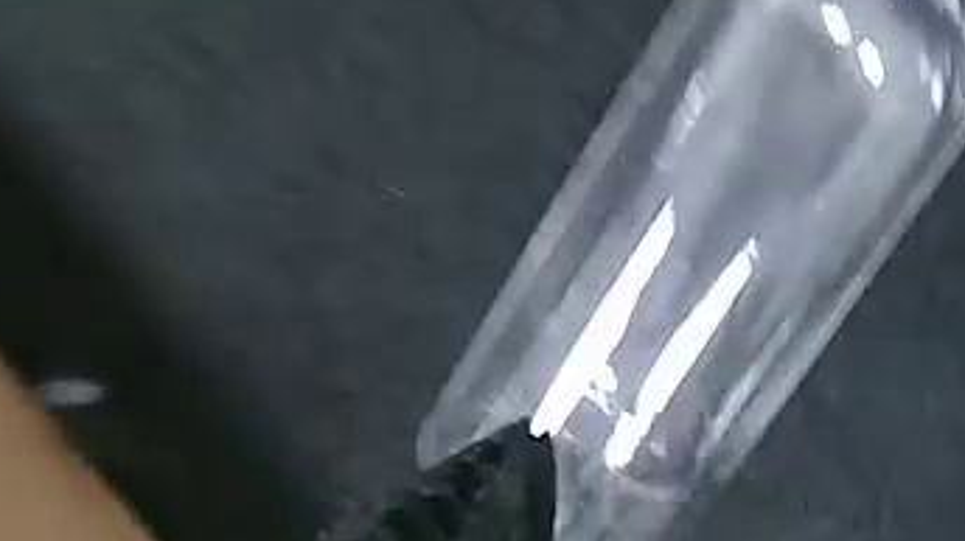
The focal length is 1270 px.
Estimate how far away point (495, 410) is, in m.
0.21
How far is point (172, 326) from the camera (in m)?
0.22
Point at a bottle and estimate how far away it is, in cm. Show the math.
Pixel: (795, 110)
Edges: (613, 105), (866, 282)
Span in the image = √((866 - 613)² + (282 - 105)²) = 309 px
True span ≈ 4.7 cm
Distance = focal length · true span / span in the image = 1270 · 4.7 / 309 = 19.3 cm
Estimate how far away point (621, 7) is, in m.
0.19
